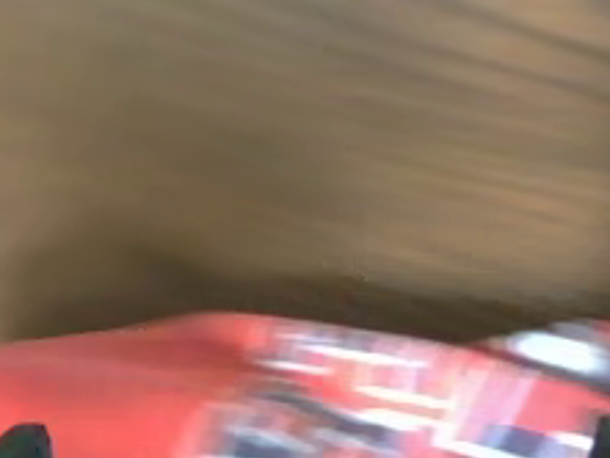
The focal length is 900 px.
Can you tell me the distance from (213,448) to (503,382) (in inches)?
3.02

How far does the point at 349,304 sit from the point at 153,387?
0.243 ft

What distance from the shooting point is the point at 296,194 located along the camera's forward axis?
31.4 centimetres

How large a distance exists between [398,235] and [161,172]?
0.094 meters

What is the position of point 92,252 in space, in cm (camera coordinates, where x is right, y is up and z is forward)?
(-7.8, -0.8, 33.0)

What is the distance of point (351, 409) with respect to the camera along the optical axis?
23.6 centimetres

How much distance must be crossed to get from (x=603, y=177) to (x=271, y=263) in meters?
0.113

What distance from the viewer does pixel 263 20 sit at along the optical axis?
34.1 cm

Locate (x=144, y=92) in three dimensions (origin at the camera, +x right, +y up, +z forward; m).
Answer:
(-0.062, 0.053, 0.346)

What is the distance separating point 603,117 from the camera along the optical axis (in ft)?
0.953

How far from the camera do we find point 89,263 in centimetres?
32.9

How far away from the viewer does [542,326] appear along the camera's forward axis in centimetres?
27.6

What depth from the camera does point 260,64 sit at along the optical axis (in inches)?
13.18

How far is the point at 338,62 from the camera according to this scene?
0.326m

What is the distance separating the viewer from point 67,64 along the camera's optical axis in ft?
1.185

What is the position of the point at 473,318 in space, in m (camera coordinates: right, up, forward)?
(0.053, -0.028, 0.283)

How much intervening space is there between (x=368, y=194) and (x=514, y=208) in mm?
49

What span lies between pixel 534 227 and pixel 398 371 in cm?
7.9
